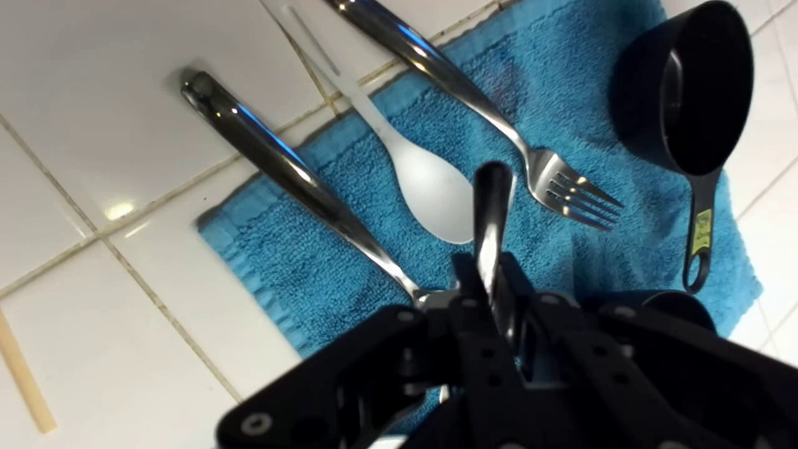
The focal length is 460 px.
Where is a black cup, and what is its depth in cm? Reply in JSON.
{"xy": [682, 77], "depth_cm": 29.4}
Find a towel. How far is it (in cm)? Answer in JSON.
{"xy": [538, 53], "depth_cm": 25.8}
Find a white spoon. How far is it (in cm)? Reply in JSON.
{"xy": [436, 189], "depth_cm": 23.0}
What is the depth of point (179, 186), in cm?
19.2
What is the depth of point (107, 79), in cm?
17.9
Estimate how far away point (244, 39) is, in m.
0.20
